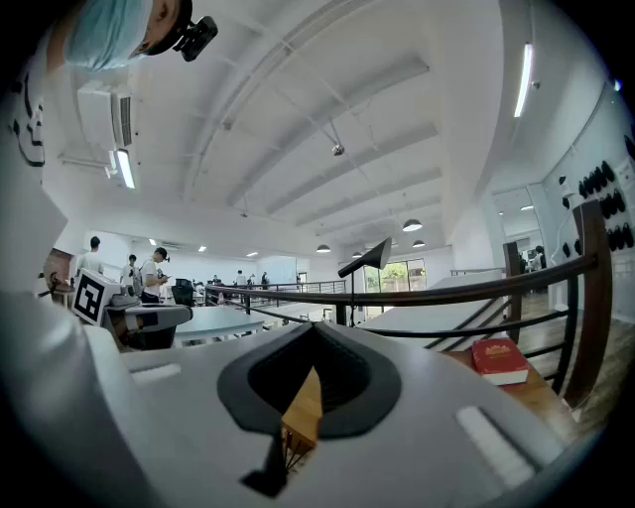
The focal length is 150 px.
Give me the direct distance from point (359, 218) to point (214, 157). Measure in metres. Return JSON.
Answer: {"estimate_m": 5.53}
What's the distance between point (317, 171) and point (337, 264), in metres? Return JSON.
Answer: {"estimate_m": 5.21}
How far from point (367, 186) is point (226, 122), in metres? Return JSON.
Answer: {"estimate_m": 4.11}
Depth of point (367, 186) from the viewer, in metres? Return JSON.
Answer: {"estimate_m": 4.44}
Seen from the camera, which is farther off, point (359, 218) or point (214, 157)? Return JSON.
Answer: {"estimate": "point (359, 218)"}
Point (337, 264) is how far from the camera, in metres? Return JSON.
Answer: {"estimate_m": 7.97}
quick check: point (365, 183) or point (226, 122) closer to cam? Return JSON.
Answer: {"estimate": "point (226, 122)"}
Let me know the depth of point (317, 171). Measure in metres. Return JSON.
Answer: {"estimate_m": 3.85}
